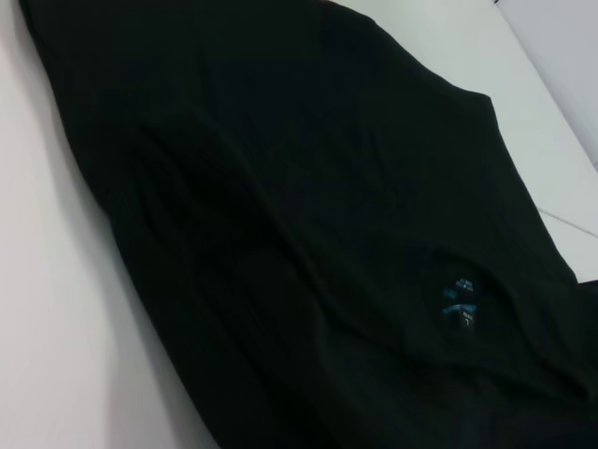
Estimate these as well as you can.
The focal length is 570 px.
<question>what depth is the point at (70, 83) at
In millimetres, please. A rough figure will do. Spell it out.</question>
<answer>Two hundred forty-six millimetres</answer>
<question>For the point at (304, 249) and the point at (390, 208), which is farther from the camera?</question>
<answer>The point at (390, 208)</answer>
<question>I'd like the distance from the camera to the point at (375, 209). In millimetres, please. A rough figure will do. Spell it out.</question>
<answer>Three hundred sixty-four millimetres</answer>
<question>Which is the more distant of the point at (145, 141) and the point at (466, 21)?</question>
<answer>The point at (466, 21)</answer>
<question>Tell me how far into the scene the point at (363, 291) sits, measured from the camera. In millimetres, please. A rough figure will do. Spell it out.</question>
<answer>Two hundred ninety-seven millimetres</answer>
